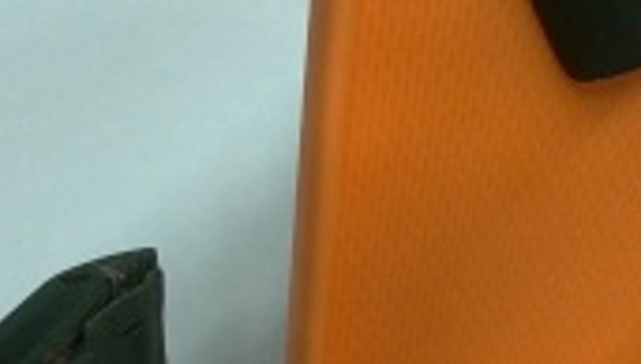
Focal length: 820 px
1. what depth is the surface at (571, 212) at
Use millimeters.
116 millimeters
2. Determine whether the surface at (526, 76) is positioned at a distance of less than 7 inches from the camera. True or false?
true
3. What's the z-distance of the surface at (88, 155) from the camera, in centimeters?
27 centimeters
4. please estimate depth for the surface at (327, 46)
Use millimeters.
99 millimeters
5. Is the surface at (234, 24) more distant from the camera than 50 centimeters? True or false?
false
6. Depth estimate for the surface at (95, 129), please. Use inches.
11 inches
